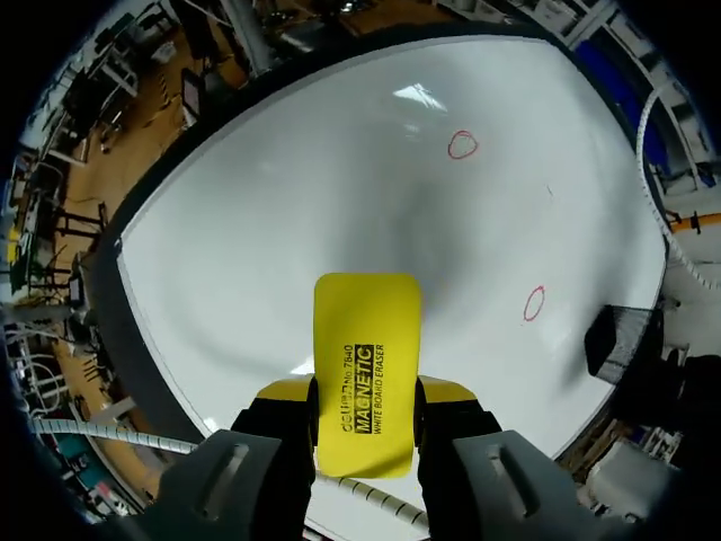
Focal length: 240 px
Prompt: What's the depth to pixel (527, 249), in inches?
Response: About 7.2 in

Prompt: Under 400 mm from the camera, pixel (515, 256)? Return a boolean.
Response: True

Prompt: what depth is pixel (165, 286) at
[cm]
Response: About 17.2 cm

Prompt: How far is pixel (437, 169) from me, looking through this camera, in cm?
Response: About 18.1 cm

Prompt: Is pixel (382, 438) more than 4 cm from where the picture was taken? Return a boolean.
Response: True

